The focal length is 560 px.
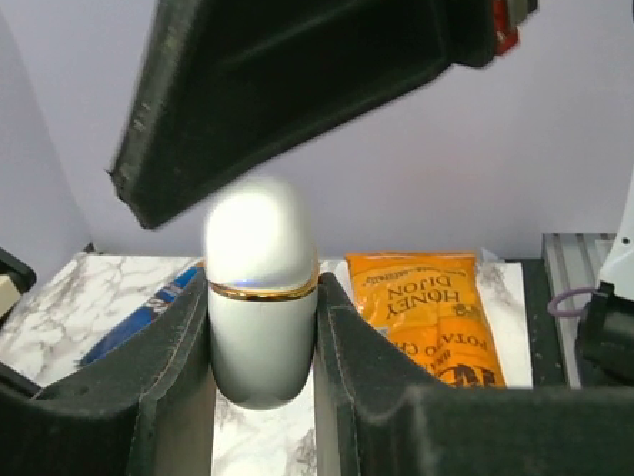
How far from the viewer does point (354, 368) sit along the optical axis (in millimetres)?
87

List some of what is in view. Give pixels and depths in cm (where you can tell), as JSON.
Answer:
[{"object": "shiny gold metallic band", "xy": [260, 293]}, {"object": "white capsule-shaped plastic charging case", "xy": [256, 326], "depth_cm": 10.5}]

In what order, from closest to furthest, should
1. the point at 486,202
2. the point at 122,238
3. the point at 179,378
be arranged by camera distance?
1. the point at 179,378
2. the point at 486,202
3. the point at 122,238

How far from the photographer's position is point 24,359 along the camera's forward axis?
0.72 metres

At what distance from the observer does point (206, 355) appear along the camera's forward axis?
10.9 centimetres

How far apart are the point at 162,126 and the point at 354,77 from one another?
0.05 m

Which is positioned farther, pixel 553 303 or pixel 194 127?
pixel 553 303

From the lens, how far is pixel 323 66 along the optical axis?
0.13m

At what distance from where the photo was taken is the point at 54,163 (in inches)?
35.28

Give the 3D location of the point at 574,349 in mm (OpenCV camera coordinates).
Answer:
(270, 116, 600)

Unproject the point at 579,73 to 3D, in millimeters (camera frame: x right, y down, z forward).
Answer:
(304, -191, 652)

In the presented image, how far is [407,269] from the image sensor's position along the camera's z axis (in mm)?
684

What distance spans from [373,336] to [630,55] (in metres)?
0.67

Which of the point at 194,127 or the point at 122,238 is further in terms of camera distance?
the point at 122,238

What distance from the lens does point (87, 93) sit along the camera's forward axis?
0.82m

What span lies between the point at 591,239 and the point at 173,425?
77.4 centimetres

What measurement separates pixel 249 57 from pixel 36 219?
0.86 metres

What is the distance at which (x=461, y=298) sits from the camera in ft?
2.09
